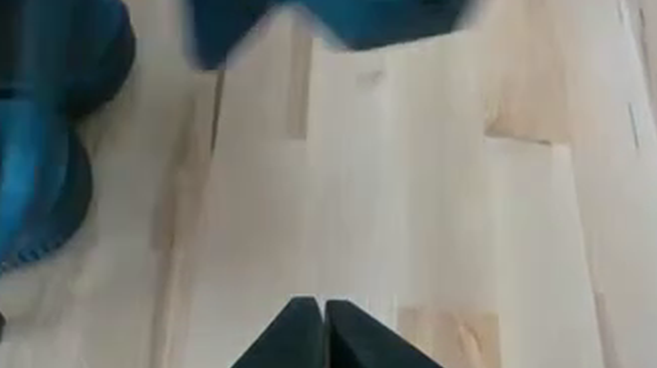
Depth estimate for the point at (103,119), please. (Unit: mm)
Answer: Somewhere near 310 mm.
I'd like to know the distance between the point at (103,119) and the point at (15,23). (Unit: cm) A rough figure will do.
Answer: I'd say 6 cm.
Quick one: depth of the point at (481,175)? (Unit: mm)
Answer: It's roughly 319 mm from the lens.
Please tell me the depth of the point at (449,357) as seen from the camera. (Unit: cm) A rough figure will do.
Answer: About 27 cm from the camera.
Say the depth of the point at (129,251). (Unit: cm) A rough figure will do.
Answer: It's 28 cm away.
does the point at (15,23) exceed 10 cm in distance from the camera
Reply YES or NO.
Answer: YES.
